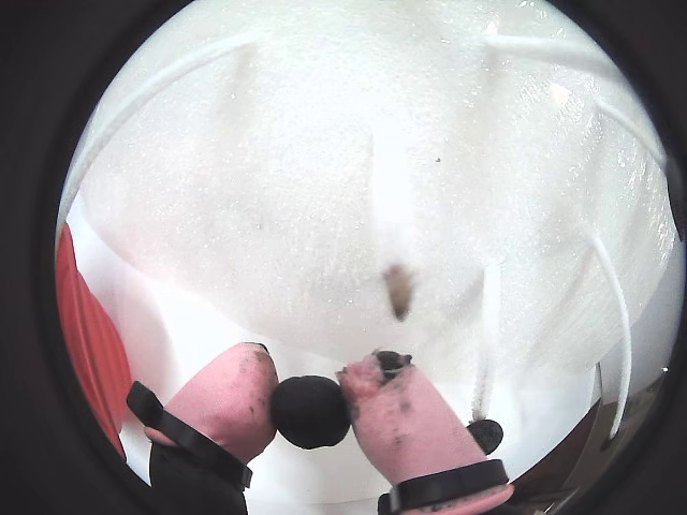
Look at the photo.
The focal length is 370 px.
the white glittery board at <321, 193> z distance from camera	14 centimetres
the surface at <448, 186> to the white glittery board at <321, 193> dist	5 centimetres
depth at the surface at <379, 283>	14 centimetres
